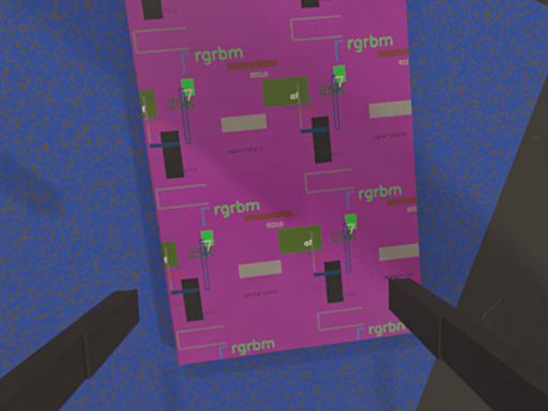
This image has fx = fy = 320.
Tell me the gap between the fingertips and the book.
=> 6.5 cm
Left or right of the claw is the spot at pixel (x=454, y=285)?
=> Right
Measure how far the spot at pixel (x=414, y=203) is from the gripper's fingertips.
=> 9.5 cm
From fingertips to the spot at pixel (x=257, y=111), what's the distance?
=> 9.0 cm
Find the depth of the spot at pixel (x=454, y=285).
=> 18.7 cm
